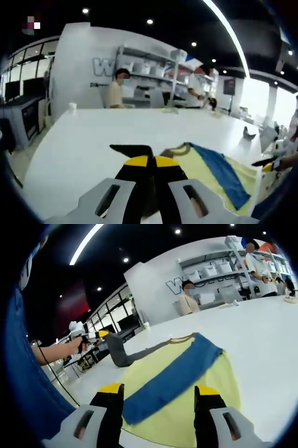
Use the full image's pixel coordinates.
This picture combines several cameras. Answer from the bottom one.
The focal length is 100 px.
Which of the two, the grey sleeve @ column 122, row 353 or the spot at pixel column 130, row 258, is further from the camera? the spot at pixel column 130, row 258
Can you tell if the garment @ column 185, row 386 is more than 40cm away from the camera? nope
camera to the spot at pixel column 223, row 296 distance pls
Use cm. 122.4cm
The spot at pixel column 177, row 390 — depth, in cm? 19.4cm
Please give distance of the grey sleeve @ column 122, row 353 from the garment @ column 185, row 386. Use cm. 37.4cm
